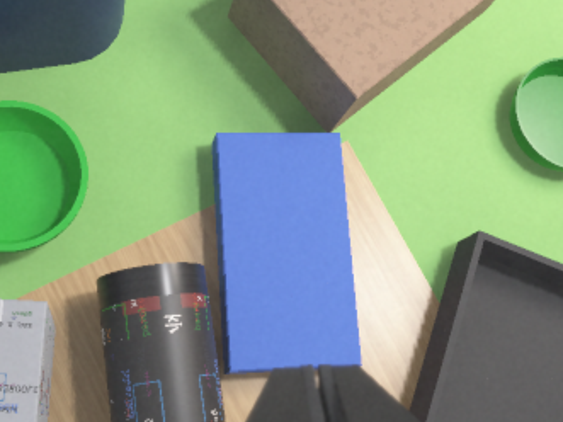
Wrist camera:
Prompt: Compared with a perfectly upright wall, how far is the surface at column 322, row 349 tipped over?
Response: approximately 90°

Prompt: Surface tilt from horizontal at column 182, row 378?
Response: approximately 14°

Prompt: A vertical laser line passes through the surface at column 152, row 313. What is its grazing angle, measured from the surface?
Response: approximately 82°

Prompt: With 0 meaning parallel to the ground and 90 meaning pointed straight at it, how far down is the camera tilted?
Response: approximately 71°

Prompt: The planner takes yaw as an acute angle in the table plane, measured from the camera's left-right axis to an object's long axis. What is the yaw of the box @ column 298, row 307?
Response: approximately 86°

